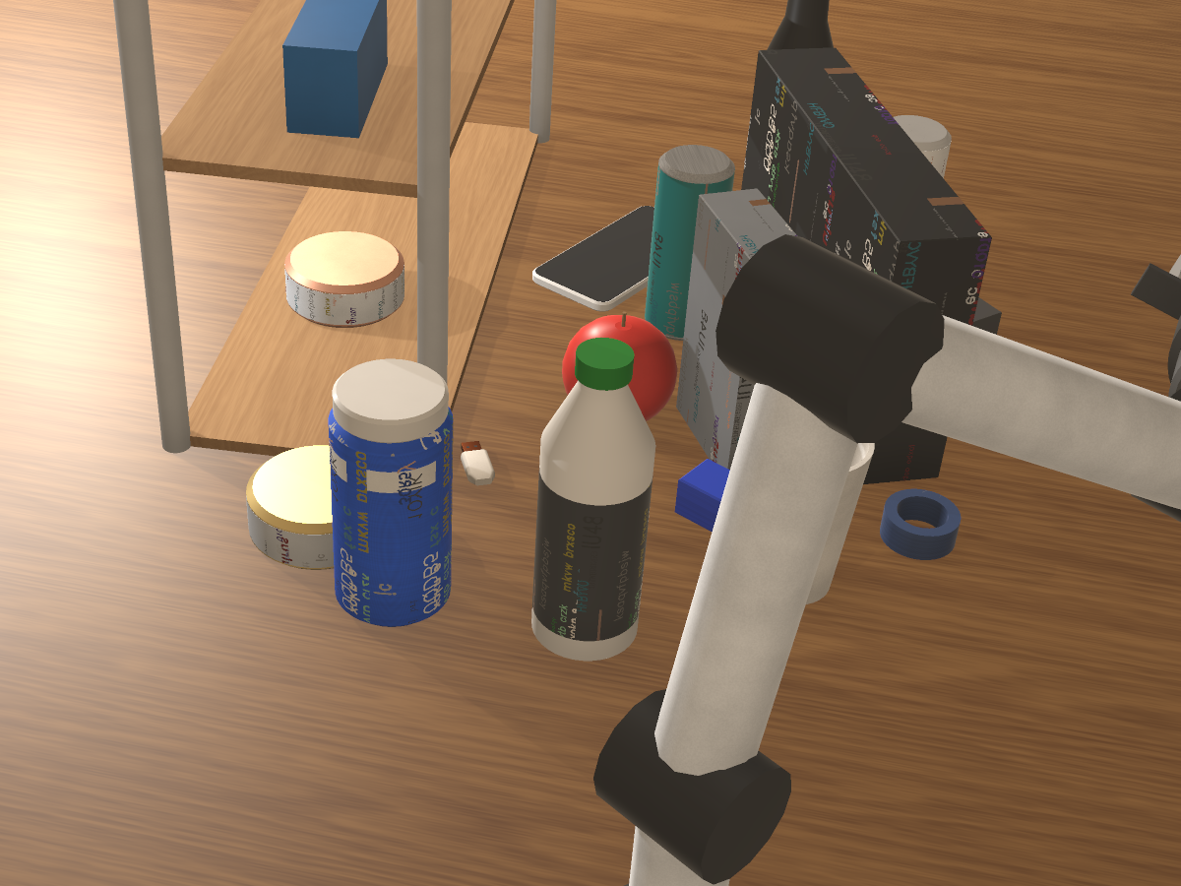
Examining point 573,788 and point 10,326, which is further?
point 10,326

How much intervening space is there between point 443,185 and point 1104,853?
503 mm

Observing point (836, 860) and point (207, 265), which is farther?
point (207, 265)

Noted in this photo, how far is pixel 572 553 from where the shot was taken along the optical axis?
915 millimetres

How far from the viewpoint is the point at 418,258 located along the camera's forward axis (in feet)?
3.251

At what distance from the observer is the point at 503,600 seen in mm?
996

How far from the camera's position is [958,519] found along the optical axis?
1.052 m

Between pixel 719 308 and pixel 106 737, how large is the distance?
1.460 ft

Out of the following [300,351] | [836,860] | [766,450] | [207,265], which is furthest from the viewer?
[207,265]

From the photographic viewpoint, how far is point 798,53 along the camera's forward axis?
3.990ft

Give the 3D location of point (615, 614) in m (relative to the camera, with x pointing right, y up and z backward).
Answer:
(0.014, -0.095, -0.943)

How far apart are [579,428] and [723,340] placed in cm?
27.0

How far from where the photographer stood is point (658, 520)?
1.065m

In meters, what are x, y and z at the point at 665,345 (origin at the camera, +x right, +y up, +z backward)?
(0.049, 0.064, -1.119)

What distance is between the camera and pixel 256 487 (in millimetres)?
1011

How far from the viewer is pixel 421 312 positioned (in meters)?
1.010

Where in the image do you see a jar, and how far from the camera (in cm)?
(391, 491), 90.7 cm

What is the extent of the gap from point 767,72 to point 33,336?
0.547 metres
